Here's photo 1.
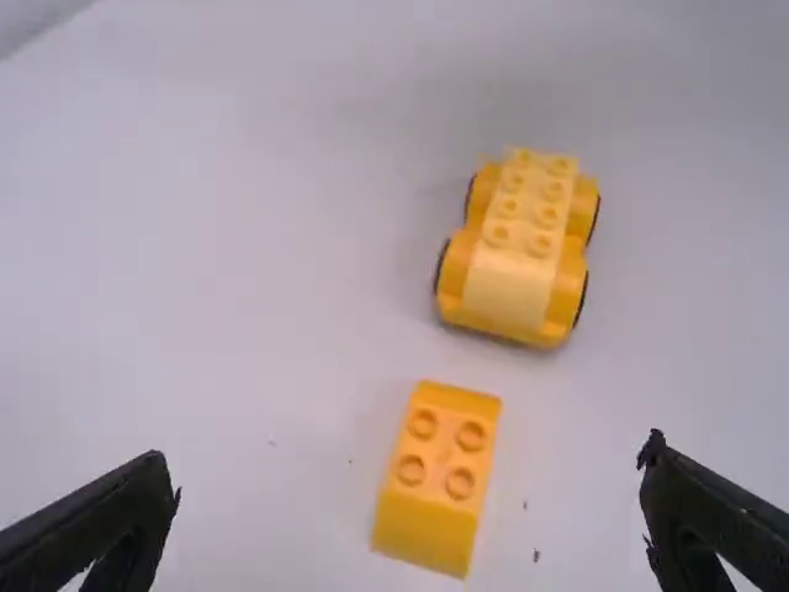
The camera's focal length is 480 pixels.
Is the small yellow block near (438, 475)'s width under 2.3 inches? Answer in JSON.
{"value": true}
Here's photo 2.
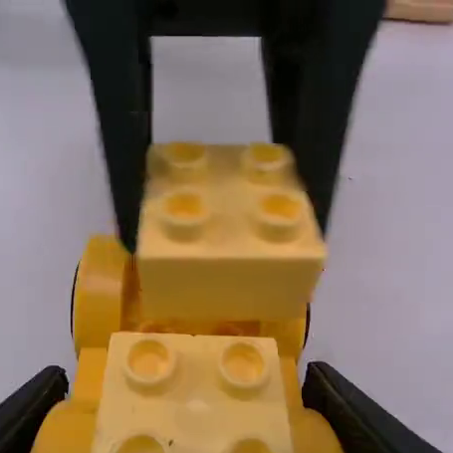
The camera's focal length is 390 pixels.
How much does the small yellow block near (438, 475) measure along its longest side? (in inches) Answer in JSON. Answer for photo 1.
{"value_in": 2.3}
